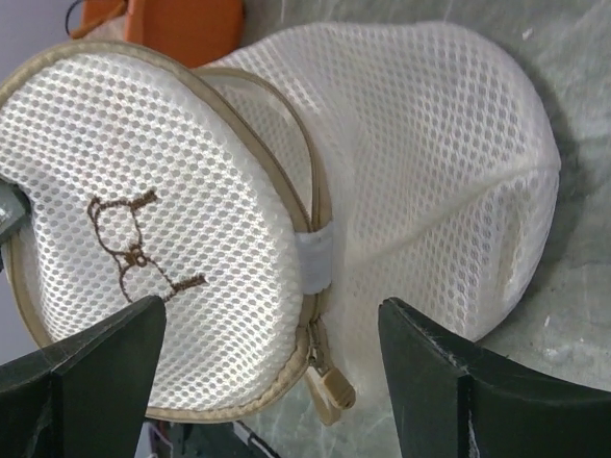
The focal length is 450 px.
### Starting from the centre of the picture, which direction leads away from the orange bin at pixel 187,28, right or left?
right

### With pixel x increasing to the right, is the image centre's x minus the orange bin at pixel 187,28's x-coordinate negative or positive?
positive

